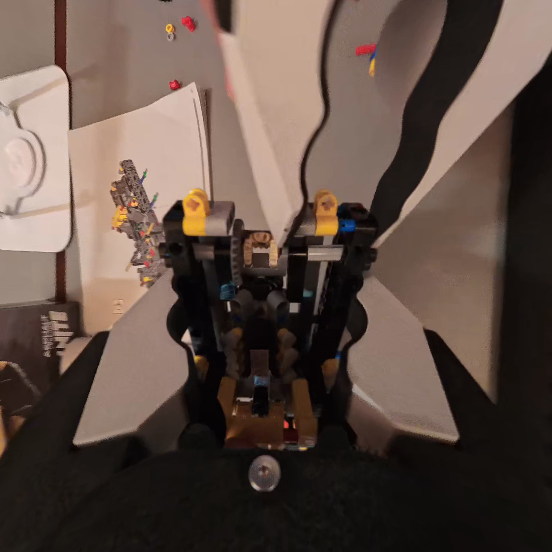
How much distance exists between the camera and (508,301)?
0.637 feet

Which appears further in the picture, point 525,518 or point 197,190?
point 197,190

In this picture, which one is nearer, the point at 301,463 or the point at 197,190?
the point at 301,463

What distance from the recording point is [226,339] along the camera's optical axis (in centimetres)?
12.0

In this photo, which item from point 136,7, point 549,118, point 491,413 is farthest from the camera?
point 136,7

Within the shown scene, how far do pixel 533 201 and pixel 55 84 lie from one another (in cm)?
50.2

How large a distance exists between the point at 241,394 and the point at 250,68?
128 millimetres

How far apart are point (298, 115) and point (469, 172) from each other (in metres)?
0.202

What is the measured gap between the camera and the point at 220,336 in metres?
0.124

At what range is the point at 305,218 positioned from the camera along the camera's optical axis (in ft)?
0.329

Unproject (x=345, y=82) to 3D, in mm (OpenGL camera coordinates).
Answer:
(58, 161, -232)

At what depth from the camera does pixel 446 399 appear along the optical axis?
6.6cm

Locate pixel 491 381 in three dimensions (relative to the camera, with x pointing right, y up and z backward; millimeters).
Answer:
(163, -80, -203)

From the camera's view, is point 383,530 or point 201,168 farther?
point 201,168

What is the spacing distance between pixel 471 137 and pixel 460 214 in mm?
158

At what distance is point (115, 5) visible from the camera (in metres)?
0.305

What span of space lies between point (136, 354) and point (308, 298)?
7.4 centimetres

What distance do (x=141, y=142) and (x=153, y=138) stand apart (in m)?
0.016

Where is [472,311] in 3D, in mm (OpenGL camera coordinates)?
(150, -28, -207)

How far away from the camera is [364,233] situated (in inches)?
3.95

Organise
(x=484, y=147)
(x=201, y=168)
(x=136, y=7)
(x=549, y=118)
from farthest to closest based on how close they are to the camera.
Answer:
(x=136, y=7), (x=201, y=168), (x=484, y=147), (x=549, y=118)

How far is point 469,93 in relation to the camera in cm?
6.9

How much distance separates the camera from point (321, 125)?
6.9cm
